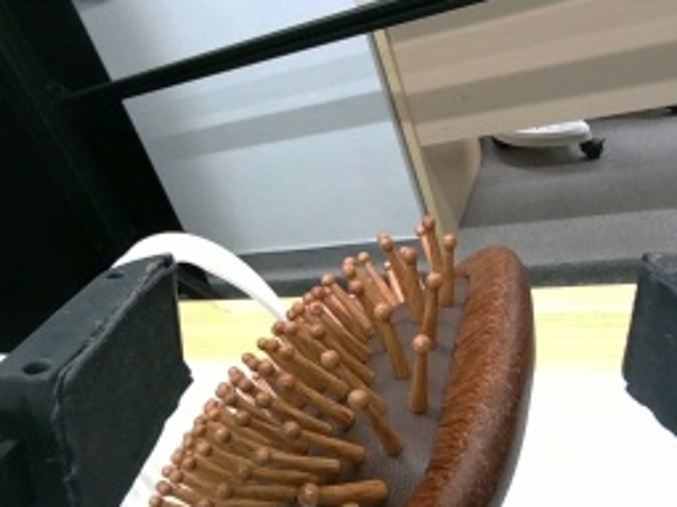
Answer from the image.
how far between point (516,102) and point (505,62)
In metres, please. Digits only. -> 0.10
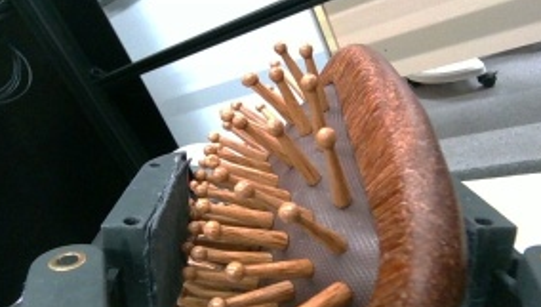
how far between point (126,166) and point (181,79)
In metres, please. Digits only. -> 0.40
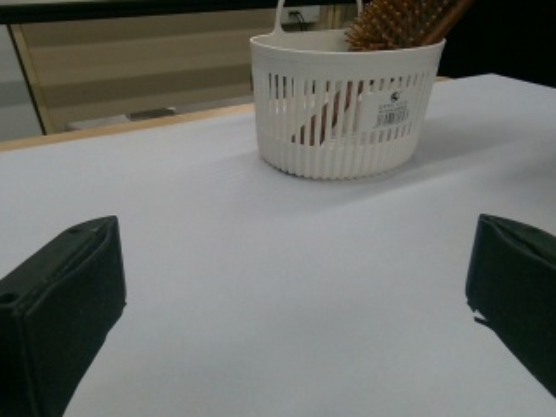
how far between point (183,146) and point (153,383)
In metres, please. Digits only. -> 0.26
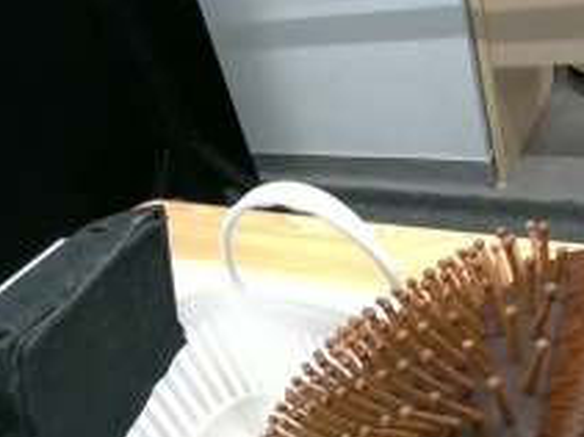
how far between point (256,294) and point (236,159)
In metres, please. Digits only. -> 1.49
